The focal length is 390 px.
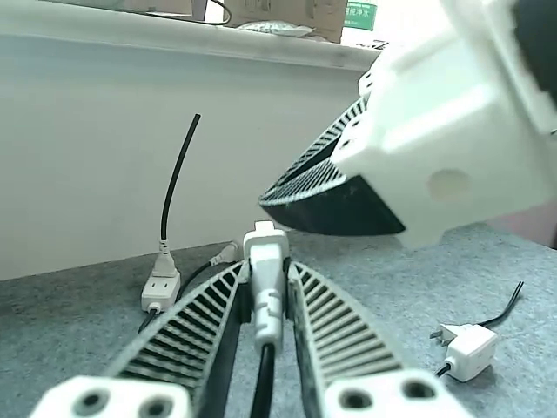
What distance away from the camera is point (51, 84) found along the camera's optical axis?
1.238 feet

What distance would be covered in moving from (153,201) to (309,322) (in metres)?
0.405

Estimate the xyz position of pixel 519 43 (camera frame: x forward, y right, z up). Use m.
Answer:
(0.089, 0.055, 0.038)

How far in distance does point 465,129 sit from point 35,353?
0.346 meters

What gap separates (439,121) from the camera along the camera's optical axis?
0.324ft

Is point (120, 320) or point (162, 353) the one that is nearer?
point (162, 353)

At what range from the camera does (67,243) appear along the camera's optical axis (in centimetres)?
43.0

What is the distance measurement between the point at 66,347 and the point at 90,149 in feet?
0.655

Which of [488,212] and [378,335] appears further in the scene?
[488,212]

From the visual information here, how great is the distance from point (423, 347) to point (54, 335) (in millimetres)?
319

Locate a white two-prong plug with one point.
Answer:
(265, 262)

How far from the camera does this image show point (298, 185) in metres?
0.144

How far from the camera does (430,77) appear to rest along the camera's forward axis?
0.103 m

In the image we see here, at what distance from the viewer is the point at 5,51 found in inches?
13.79

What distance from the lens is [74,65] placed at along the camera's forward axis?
382 mm

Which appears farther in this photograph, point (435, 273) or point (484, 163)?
point (435, 273)

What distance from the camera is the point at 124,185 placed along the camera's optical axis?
44.2 centimetres

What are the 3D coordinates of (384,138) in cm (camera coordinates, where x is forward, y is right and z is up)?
(10.7, 2.9, 1.9)
